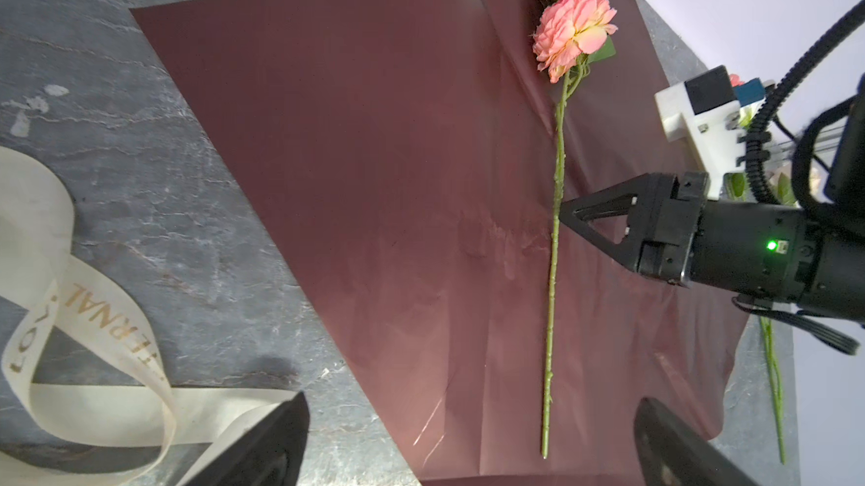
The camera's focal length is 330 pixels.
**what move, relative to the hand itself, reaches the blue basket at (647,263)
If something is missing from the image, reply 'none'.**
none

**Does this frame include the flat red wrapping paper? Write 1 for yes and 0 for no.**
1

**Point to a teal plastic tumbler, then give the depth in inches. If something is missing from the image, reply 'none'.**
none

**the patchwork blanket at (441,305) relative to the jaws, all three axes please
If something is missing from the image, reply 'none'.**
none

